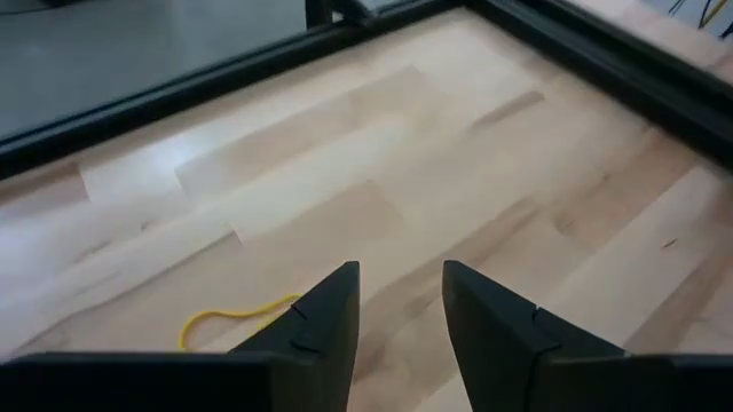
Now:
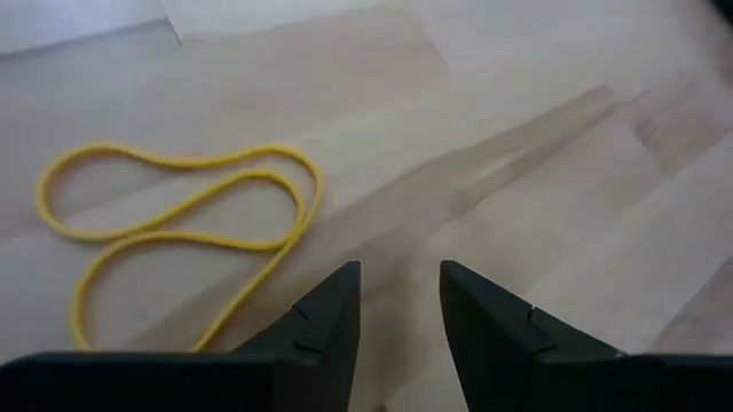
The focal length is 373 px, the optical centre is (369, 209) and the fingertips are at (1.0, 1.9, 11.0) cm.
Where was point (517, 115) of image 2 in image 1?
[457, 234]
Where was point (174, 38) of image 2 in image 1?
[238, 242]
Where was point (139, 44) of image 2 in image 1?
[222, 251]
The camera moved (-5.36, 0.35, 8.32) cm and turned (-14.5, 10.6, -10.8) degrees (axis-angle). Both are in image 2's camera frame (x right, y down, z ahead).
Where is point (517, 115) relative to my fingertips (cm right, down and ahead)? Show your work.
In image 1: (457, 234)
Lens distortion: small
Corrected for the turn = (457, 234) rotated by (14.5, -10.6, 10.8) degrees = (390, 149)
Parallax in x = 390 - 517 = -127 px
Pixels from centre = 390 - 369 = 21 px
Depth = (focal length * move right - pixels from centre * move ahead) / parallax = (373 * (-5.36) - 21 * 8.32) / (-127) = (-1999.28 - 174.72) / (-127) = -2174 / (-127) = 17.1 cm
Right of the camera = (x - centre x) * depth / focal length = (517 - 369) * 17.1 / 373 = 6.8 cm
Down from the camera = (y - centre y) * depth / focal length = (115 - 209) * 17.1 / 373 = -4.3 cm
Offset = (right, down, depth) - fingertips = (6.8, -4.3, 17.1) - (1.0, 1.9, 11.0) = (5.8, -6.2, 6.1) cm
Between the fingers? no
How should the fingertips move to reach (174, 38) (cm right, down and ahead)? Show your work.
In image 1: (238, 242)
Lens distortion: small
Corrected for the turn = (238, 242) rotated by (14.5, -10.6, 10.8) degrees = (156, 111)
Parallax in y = 111 - 38 = 73 px
Pixels from centre = 111 - 209 = -98 px
Depth = (focal length * move down - pixels from centre * move ahead) / parallax = (373 * 0.35 - (-98) * 8.32) / 73 = (130.55 - (-815.36)) / 73 = 945.91 / 73 = 13.0 cm
Right of the camera ≈ -6.9 cm
Down from the camera ≈ -6.1 cm
Offset = (right, down, depth) - fingertips = (-6.9, -6.1, 13.0) - (1.0, 1.9, 11.0) = (-7.9, -8.0, 2.0) cm
Between the fingers? no
